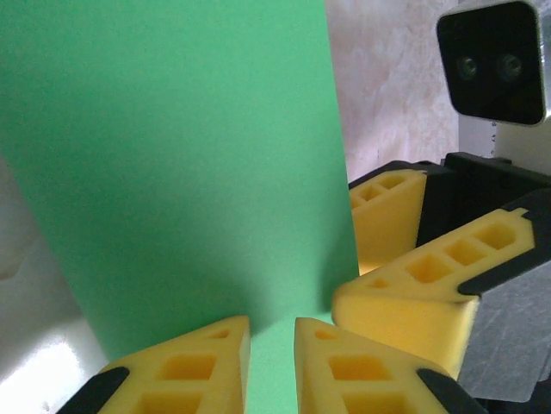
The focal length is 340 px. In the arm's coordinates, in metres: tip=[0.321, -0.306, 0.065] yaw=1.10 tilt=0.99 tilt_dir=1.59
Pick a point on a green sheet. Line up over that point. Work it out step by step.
Green sheet: at (170, 140)
Spot straight below the gripper: (264, 330)
Error right in the image ≈ -0.028 m
Error up in the image ≈ 0.050 m
Image right, in the arm's axes = (cos(yaw), sin(yaw)) = (cos(1.10), sin(1.10)) = (0.454, 0.891)
Image up, in the arm's axes = (-sin(yaw), cos(yaw)) = (-0.891, 0.454)
Move = error right * image right + error up * image up = -0.028 * (0.454, 0.891) + 0.050 * (-0.891, 0.454) = (-0.057, -0.002) m
Goal = tip + move = (0.321, -0.306) + (-0.057, -0.002) = (0.264, -0.308) m
Distance to move = sqrt((-0.057)^2 + (-0.002)^2) = 0.057 m
Lined up before the move (within 0.02 m)? 0.057 >= 0.02, so no
